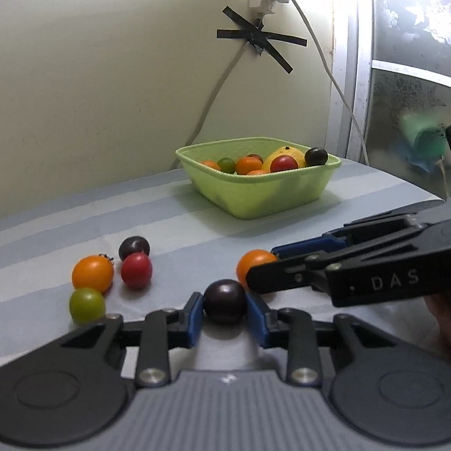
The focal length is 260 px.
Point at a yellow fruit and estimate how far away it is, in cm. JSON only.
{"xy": [296, 154], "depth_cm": 28.0}
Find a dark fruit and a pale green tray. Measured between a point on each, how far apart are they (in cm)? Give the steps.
Dark fruit: pixel (224, 299), depth ~ 14.4 cm
Pale green tray: pixel (253, 196), depth ~ 24.7 cm
Gap in the image plane ~ 8.0 cm
Depth gap = 24.7 - 14.4 = 10.3 cm
Distance = sqrt(gap in the image plane**2 + depth gap**2) = sqrt(8.0**2 + 10.3**2) = 13.0 cm
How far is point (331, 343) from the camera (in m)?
0.092
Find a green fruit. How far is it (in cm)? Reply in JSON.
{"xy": [87, 306], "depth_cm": 14.1}
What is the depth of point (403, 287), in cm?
8.6
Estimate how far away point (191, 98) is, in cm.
40.3
